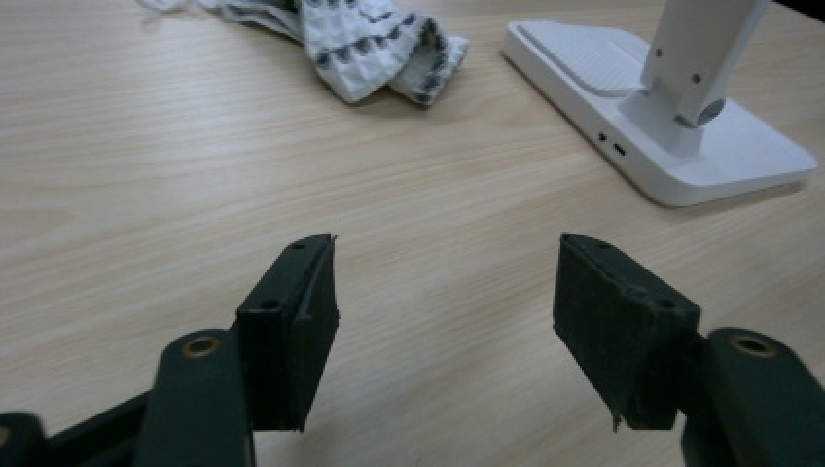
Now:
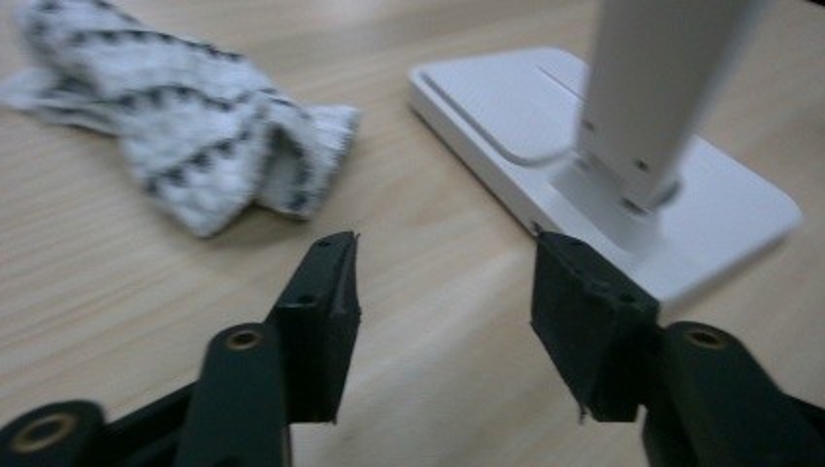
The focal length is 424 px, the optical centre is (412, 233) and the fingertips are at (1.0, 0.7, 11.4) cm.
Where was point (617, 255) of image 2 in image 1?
[665, 160]
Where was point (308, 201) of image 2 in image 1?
[438, 85]
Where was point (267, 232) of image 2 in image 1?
[396, 111]
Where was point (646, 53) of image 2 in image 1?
out of view
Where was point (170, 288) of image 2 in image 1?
[328, 130]
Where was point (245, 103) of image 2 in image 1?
[387, 18]
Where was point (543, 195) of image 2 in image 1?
[611, 115]
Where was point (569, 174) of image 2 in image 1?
[633, 101]
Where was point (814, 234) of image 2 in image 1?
out of view
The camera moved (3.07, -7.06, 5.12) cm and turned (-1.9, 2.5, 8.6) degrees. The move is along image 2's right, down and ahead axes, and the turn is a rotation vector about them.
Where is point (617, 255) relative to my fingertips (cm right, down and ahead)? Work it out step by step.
In image 1: (665, 160)
Lens distortion: small
Corrected for the turn = (665, 160) rotated by (1.9, -2.5, -8.6) degrees = (628, 112)
Disparity in y = 112 - 255 = -143 px
Pixels from centre = 112 - 233 = -121 px
Depth = (focal length * move down - pixels from centre * move ahead) / disparity = (424 * (-7.06) - (-121) * 5.12) / (-143) = (-2993.44 - (-619.52)) / (-143) = -2373.92 / (-143) = 16.6 cm
Right of the camera = (x - centre x) * depth / focal length = (617 - 412) * 16.6 / 424 = 8.0 cm
Down from the camera = (y - centre y) * depth / focal length = (255 - 233) * 16.6 / 424 = 0.9 cm
Offset = (right, down, depth) - fingertips = (8.0, 0.9, 16.6) - (1.0, 0.7, 11.4) = (7.0, 0.2, 5.2) cm
Would the fingertips close on that exact spot? no
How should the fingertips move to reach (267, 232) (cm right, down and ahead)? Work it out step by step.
In image 1: (396, 111)
Lens distortion: small
Corrected for the turn = (396, 111) rotated by (1.9, -2.5, -8.6) degrees = (358, 100)
Disparity in y = 100 - 232 = -132 px
Pixels from centre = 100 - 233 = -133 px
Depth = (focal length * move down - pixels from centre * move ahead) / disparity = (424 * (-7.06) - (-133) * 5.12) / (-132) = (-2993.44 - (-680.96)) / (-132) = -2312.48 / (-132) = 17.5 cm
Right of the camera = (x - centre x) * depth / focal length = (267 - 412) * 17.5 / 424 = -6.0 cm
Down from the camera = (y - centre y) * depth / focal length = (232 - 233) * 17.5 / 424 = 0.0 cm
Offset = (right, down, depth) - fingertips = (-6.0, 0.0, 17.5) - (1.0, 0.7, 11.4) = (-7.0, -0.7, 6.1) cm
Would the fingertips close on that exact spot? no
